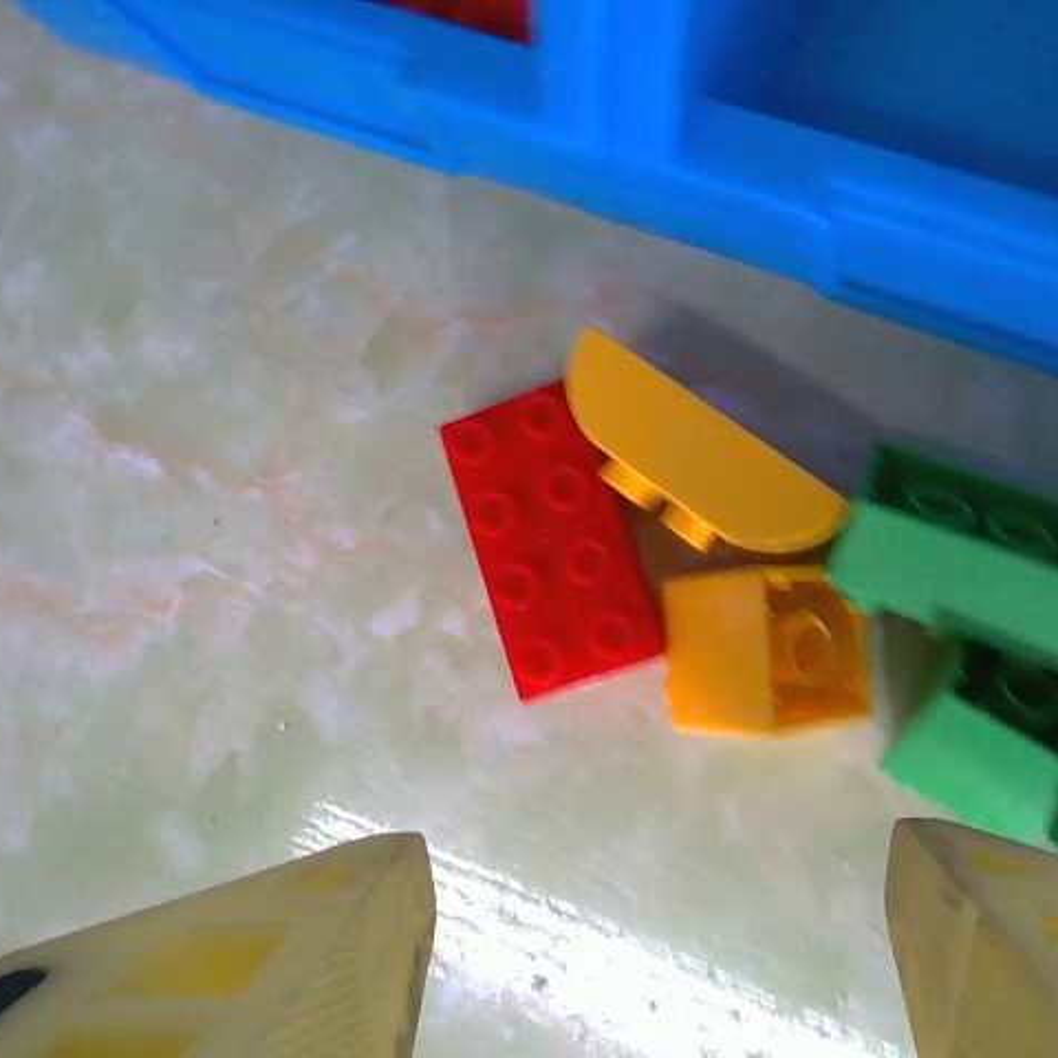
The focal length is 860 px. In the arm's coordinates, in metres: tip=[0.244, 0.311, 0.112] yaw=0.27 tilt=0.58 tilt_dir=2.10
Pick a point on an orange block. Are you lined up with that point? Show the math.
Orange block: pixel (765, 644)
Going straight down, the gripper lands at: (734, 747)
Error right in the image ≈ 0.009 m
Error up in the image ≈ 0.022 m
Image right, in the arm's axes = (cos(yaw), sin(yaw)) = (cos(0.27), sin(0.27)) = (0.964, 0.267)
Image up, in the arm's axes = (-sin(yaw), cos(yaw)) = (-0.267, 0.964)
Move = error right × image right + error up × image up = 0.009 × (0.964, 0.267) + 0.022 × (-0.267, 0.964) = (0.003, 0.024) m
New position = tip + move = (0.244, 0.311) + (0.003, 0.024) = (0.247, 0.335) m
Distance to move = √(0.003² + 0.024²) = 0.024 m
Lined up (within 0.02 m)? 0.024 ≥ 0.02, so no
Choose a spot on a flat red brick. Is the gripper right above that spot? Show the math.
Flat red brick: pixel (552, 536)
Going straight down, the gripper lands at: (734, 747)
Error right in the image ≈ -0.034 m
Error up in the image ≈ 0.046 m
Image right, in the arm's axes = (cos(yaw), sin(yaw)) = (cos(0.27), sin(0.27)) = (0.964, 0.267)
Image up, in the arm's axes = (-sin(yaw), cos(yaw)) = (-0.267, 0.964)
Move = error right × image right + error up × image up = -0.034 × (0.964, 0.267) + 0.046 × (-0.267, 0.964) = (-0.045, 0.035) m
New position = tip + move = (0.244, 0.311) + (-0.045, 0.035) = (0.199, 0.346) m
Distance to move = √((-0.045)² + 0.035²) = 0.057 m
Lined up (within 0.02 m)? 0.057 ≥ 0.02, so no
